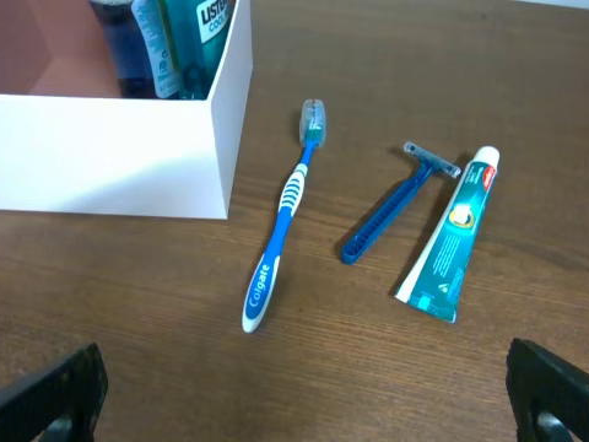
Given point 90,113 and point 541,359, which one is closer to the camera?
point 541,359

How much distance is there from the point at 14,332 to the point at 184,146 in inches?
5.41

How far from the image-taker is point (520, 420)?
0.089 m

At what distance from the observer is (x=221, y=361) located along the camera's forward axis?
21.0 cm

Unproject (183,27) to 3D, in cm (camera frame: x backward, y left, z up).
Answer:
(-25.6, 7.2, 12.5)

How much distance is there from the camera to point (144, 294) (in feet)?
0.763

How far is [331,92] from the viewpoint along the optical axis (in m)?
0.365

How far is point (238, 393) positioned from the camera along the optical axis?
0.200m

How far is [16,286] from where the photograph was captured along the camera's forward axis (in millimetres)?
233

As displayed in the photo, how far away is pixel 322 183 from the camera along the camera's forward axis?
294 mm

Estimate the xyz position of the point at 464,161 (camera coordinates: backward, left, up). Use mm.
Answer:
(-314, -135, 47)

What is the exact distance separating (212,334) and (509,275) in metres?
0.185

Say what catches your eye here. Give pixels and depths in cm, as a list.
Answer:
- toothbrush (288, 210): 26.2 cm

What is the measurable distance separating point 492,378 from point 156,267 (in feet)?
0.658

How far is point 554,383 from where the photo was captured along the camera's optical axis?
0.077m

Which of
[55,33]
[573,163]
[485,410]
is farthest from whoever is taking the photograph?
[55,33]

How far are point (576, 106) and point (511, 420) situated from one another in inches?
12.27

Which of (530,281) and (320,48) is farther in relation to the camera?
(320,48)
